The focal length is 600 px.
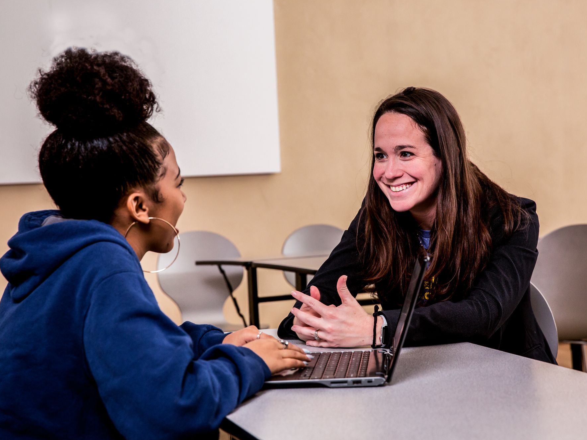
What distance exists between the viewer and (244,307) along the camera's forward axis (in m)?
4.21

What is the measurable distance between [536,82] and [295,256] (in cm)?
265

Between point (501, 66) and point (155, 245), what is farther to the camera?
point (501, 66)

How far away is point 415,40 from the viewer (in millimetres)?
4513

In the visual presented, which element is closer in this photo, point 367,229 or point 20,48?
point 367,229

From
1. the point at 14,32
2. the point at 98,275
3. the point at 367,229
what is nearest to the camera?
the point at 98,275

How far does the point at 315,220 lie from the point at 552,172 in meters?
2.01

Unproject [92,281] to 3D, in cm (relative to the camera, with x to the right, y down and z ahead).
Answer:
(-28, 9, 83)

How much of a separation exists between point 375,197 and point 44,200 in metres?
2.69

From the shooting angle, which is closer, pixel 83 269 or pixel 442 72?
pixel 83 269

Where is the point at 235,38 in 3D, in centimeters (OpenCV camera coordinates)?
(-39, -122, 403)

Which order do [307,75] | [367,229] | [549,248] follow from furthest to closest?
1. [307,75]
2. [549,248]
3. [367,229]

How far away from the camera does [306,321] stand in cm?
128

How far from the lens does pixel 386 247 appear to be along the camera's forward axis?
5.08 ft

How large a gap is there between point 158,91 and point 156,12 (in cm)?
50

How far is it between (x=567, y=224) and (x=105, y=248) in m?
4.73

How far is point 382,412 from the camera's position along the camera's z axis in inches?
32.5

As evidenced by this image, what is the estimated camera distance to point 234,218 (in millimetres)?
4169

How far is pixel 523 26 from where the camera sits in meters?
4.69

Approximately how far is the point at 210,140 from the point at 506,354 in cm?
313

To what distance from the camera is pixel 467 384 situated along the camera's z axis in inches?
37.0

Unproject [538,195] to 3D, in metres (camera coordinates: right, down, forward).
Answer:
(1.96, -0.20, 4.77)

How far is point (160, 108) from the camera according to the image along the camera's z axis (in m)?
1.16
